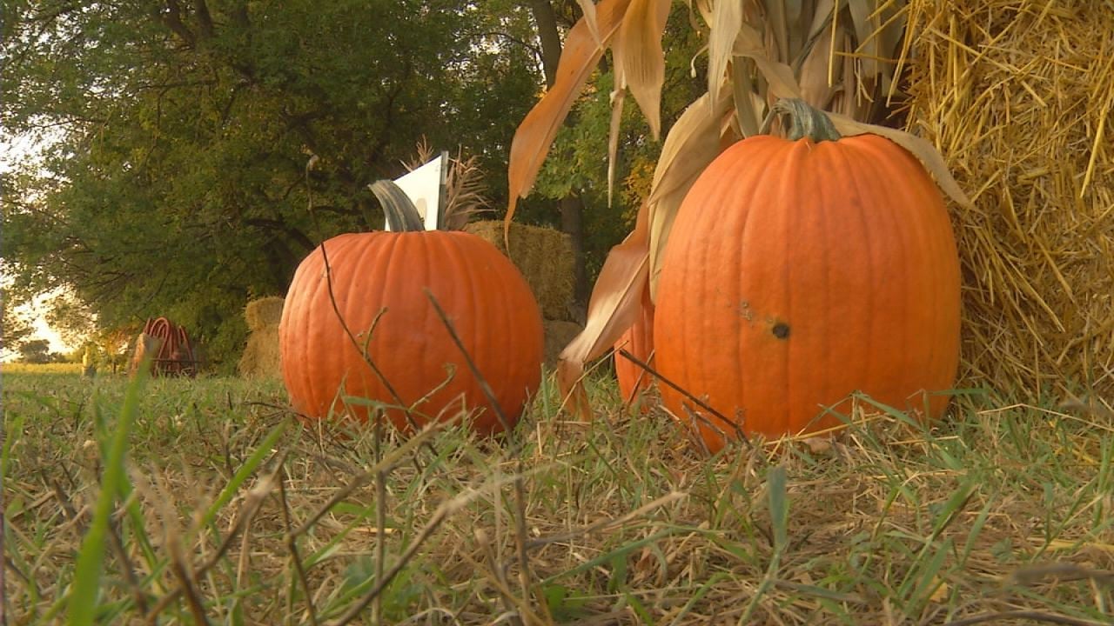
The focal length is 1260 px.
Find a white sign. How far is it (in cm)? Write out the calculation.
Pixel: (426, 189)
Edges: (426, 229), (442, 151)
Size in the image = sqrt((442 - 426)**2 + (229 - 151)**2) = 80 px
Physical size ~ 9.8 cm
Depth = focal length * physical size / size in the image = 1260 * 9.8 / 80 = 154.3 cm
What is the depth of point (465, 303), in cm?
138.0
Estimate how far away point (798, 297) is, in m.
1.177
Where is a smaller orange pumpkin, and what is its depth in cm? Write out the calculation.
Pixel: (410, 327)
Edges: (283, 313), (541, 340)
Size in the image = sqrt((541 - 283)**2 + (340 - 313)**2) = 259 px
Physical size ~ 28.7 cm
Depth = focal length * physical size / size in the image = 1260 * 28.7 / 259 = 139.6 cm
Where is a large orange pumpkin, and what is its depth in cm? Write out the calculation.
Pixel: (808, 286)
Edges: (664, 403), (931, 183)
Size in the image = sqrt((931 - 664)**2 + (403 - 183)**2) = 346 px
Physical size ~ 32.8 cm
Depth = focal length * physical size / size in the image = 1260 * 32.8 / 346 = 119.4 cm
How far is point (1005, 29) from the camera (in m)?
1.268
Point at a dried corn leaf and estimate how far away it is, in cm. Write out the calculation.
Pixel: (606, 313)
Edges: (564, 407), (644, 204)
Size in the image = sqrt((644 - 564)**2 + (407 - 204)**2) = 218 px
Physical size ~ 24.2 cm
Depth = focal length * physical size / size in the image = 1260 * 24.2 / 218 = 139.9 cm
